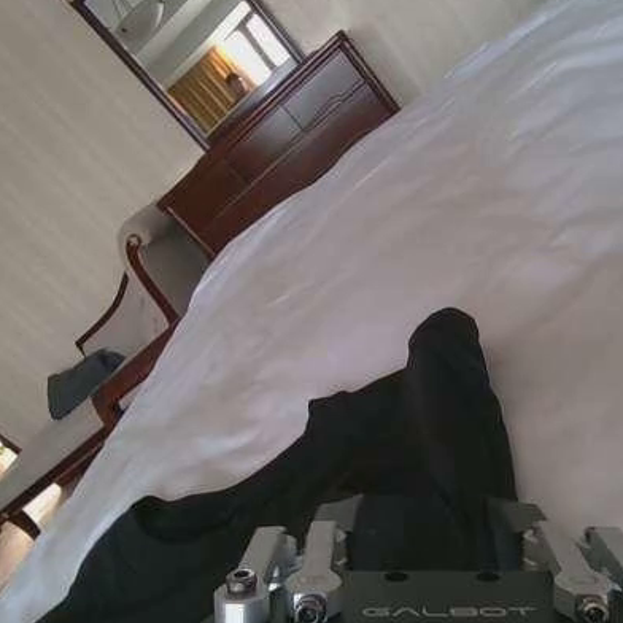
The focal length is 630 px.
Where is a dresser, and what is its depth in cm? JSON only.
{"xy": [274, 148], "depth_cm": 271.2}
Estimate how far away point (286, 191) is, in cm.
280.1
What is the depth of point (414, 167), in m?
0.76
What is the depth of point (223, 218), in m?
2.85
